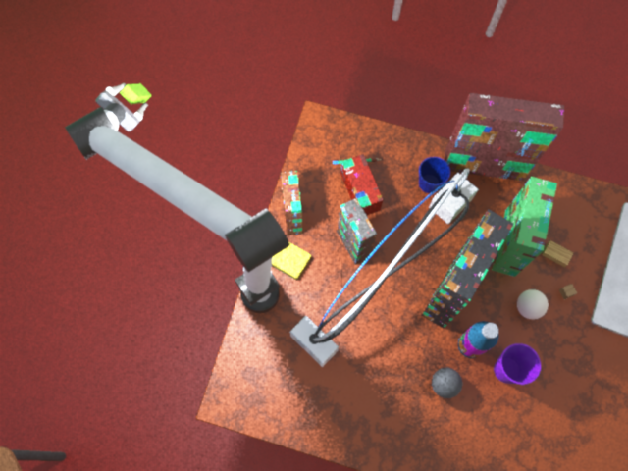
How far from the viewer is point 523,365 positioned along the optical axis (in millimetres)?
1521

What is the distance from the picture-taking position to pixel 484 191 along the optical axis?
1.683 metres

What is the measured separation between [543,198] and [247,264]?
0.742 meters

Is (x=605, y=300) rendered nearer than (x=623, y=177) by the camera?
Yes

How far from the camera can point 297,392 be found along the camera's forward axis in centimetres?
152.9

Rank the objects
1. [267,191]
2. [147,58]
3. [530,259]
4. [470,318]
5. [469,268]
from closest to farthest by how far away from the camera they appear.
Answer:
[469,268], [530,259], [470,318], [267,191], [147,58]

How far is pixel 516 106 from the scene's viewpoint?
1.437 meters

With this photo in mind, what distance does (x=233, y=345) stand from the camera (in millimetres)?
1561

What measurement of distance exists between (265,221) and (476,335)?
24.45 inches

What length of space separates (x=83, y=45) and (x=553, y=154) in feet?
6.156

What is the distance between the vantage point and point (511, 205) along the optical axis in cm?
160.3

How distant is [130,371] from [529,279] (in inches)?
54.39

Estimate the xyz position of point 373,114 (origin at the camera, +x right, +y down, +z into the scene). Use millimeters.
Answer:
(228, -465, 2637)

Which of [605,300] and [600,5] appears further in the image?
[600,5]

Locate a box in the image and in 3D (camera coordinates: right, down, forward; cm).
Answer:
(526, 227), at (44.3, -1.7, 143.3)

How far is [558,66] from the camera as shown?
8.884ft

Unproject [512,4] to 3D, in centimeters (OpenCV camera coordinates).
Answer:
(80.9, -94.1, 279.8)

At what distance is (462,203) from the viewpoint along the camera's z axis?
1.596 metres
